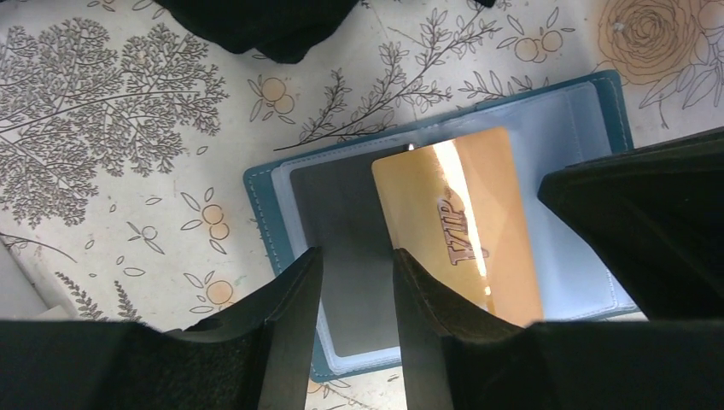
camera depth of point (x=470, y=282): 15.2 centimeters.
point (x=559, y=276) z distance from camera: 15.5 centimeters.
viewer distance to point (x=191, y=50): 15.2 centimeters.
